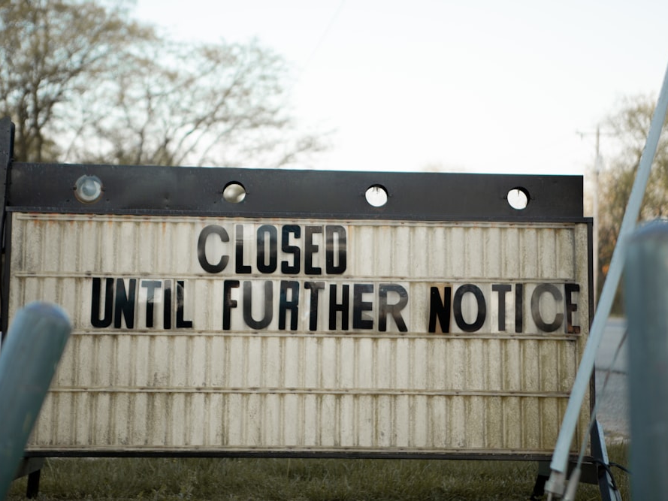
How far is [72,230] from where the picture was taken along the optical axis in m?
5.86

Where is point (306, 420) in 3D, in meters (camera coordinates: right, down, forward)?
(-0.20, 1.26, 5.78)

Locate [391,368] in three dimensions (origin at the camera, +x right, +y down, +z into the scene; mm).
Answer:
(435, 886, 5830)

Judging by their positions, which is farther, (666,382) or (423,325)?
(423,325)

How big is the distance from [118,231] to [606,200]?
34.4m

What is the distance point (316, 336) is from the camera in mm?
5837

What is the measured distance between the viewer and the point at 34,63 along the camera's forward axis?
2584 centimetres

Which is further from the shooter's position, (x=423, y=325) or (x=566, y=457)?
(x=423, y=325)

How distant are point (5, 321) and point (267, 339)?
1947 millimetres

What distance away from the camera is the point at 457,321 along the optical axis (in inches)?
231

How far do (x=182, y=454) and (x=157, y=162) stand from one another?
77.1 ft

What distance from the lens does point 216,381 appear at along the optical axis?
5.82 meters

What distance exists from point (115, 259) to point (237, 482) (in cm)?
221

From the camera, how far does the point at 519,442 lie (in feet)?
18.9

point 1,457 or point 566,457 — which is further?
point 566,457

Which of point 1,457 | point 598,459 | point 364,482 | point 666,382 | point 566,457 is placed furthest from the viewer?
point 364,482

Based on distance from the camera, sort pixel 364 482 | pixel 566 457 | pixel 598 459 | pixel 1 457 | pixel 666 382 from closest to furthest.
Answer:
pixel 666 382, pixel 1 457, pixel 566 457, pixel 598 459, pixel 364 482

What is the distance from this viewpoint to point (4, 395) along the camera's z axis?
10.1 ft

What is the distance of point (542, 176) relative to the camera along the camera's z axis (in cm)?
600

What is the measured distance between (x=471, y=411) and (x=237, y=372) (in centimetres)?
178

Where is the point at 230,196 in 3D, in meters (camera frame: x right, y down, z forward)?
(-3.36, -1.75, 25.14)

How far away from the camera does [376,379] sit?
5.83 metres

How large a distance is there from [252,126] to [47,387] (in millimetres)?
26978
